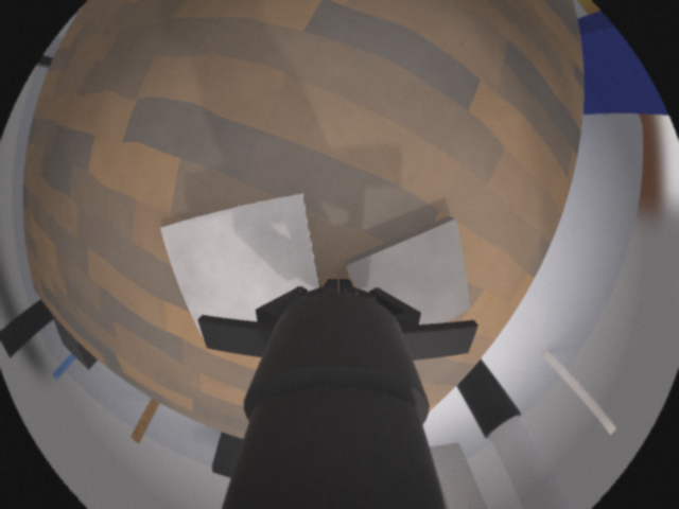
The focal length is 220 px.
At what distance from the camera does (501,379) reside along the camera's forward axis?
153.3cm

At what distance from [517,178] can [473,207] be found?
0.054m

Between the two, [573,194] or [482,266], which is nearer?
[482,266]

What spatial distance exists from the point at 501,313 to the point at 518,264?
0.051 metres

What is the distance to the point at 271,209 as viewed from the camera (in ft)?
0.407

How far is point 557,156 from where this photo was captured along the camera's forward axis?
0.124 m

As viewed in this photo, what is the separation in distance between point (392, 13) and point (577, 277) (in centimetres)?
256.1

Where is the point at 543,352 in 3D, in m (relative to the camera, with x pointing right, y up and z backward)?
(2.221, -1.067, -1.519)

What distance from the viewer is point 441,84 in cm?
10.7

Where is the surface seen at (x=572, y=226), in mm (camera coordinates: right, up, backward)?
(1851, 223, -1059)

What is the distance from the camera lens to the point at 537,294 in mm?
1216

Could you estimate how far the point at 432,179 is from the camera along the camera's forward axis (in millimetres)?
128

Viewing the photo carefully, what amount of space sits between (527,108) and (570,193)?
181.7cm

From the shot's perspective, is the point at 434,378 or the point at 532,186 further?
the point at 434,378

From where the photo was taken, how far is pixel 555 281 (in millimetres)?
1206

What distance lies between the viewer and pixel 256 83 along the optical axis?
101 mm

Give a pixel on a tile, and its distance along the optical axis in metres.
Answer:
(242,257), 0.132 metres

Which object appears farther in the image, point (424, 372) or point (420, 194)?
point (424, 372)
